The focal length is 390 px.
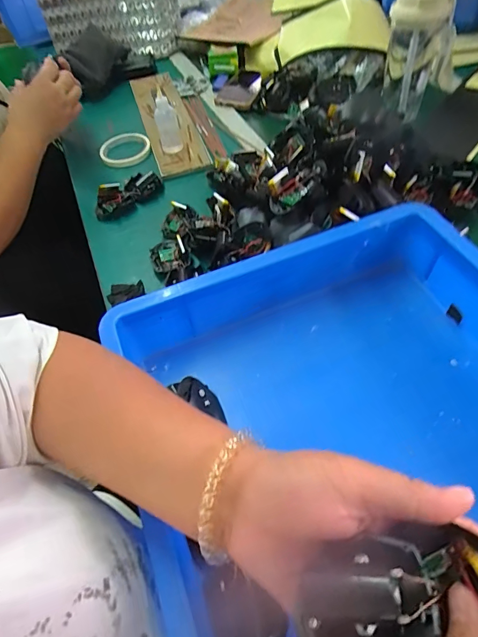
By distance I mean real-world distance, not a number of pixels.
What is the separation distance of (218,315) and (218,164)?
29.9 centimetres

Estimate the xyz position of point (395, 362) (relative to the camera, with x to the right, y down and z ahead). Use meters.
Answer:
(0.166, 0.047, 0.419)

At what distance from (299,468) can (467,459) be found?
0.245 m

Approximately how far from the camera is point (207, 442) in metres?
0.226

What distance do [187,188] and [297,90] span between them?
1.076 ft

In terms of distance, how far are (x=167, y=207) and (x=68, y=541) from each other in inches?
18.91

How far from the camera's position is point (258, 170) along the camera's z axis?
1.754ft

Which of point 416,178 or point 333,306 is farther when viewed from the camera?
point 416,178

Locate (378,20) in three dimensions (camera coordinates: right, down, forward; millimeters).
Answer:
(302, -648, 850)

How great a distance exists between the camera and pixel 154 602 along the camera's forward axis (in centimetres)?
25.9

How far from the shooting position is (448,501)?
0.175 metres

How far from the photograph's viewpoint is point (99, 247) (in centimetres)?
58.2

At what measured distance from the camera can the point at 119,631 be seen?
217 mm

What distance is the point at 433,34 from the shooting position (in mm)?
640

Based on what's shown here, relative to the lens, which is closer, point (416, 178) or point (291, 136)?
point (416, 178)

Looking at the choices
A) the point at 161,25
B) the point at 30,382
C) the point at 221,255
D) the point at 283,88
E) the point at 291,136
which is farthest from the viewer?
the point at 161,25

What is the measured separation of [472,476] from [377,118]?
406mm

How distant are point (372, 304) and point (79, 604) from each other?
0.386 metres

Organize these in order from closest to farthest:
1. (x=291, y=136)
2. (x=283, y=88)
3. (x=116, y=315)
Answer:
(x=116, y=315) → (x=291, y=136) → (x=283, y=88)

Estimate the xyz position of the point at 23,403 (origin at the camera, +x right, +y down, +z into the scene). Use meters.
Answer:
(-0.142, 0.056, 0.257)

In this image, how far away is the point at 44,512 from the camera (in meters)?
0.232

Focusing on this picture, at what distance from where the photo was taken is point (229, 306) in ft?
1.416
